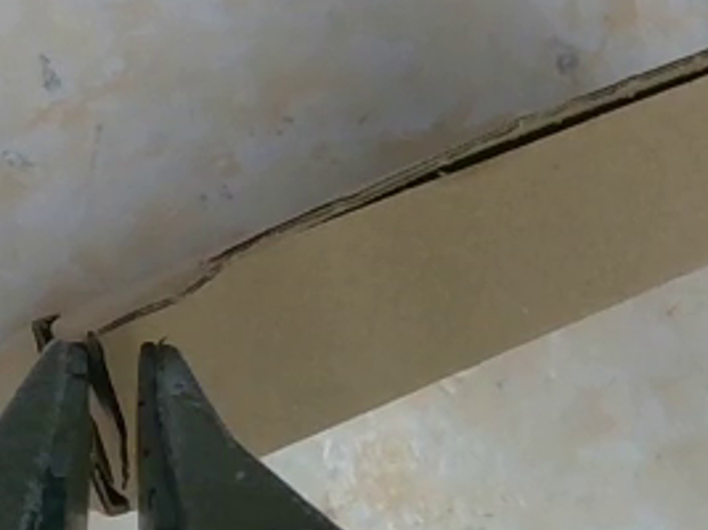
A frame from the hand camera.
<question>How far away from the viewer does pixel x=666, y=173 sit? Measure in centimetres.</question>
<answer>20.3</answer>
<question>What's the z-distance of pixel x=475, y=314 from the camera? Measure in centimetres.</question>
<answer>18.7</answer>
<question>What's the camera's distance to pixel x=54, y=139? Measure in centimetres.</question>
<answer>29.7</answer>
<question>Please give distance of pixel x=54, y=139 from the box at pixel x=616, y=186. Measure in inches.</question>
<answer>6.2</answer>
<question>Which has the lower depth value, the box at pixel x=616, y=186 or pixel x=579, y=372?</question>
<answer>box at pixel x=616, y=186</answer>
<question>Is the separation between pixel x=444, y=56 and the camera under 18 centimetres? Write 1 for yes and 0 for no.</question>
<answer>0</answer>
